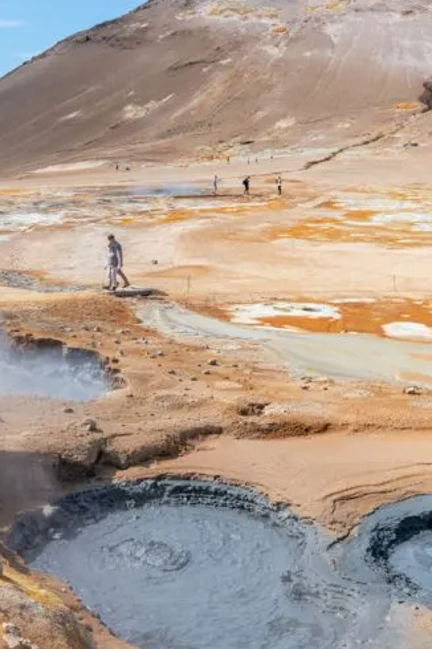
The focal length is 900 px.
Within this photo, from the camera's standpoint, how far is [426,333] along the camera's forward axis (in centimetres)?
1635

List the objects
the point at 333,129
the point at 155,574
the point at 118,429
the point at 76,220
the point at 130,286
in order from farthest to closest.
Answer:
the point at 333,129 → the point at 76,220 → the point at 130,286 → the point at 118,429 → the point at 155,574

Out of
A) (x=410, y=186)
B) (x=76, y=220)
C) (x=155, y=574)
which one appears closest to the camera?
(x=155, y=574)

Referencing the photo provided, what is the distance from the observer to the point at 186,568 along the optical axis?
857 cm

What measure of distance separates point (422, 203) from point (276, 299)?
72.5ft

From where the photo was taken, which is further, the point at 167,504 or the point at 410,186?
the point at 410,186

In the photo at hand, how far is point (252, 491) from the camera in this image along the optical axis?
9888mm

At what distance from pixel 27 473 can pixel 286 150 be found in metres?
59.2

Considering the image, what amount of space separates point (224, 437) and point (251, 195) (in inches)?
1343

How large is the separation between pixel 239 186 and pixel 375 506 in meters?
40.8

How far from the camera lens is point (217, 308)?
18.6 meters

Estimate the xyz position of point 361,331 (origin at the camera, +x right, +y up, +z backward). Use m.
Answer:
(2.66, -0.10, -16.60)

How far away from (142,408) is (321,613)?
178 inches

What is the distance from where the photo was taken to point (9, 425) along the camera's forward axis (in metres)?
10.7

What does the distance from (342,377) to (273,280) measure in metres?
8.92

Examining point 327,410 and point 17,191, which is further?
point 17,191

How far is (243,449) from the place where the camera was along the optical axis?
35.6 ft

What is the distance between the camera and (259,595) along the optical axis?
8122 millimetres

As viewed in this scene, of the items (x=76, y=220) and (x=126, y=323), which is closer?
(x=126, y=323)

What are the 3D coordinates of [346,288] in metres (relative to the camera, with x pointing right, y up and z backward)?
(3.06, 0.85, -21.11)

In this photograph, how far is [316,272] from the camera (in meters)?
23.3

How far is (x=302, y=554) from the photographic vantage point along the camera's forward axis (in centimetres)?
876

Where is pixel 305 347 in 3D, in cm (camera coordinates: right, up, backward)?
(151, -36, -1539)
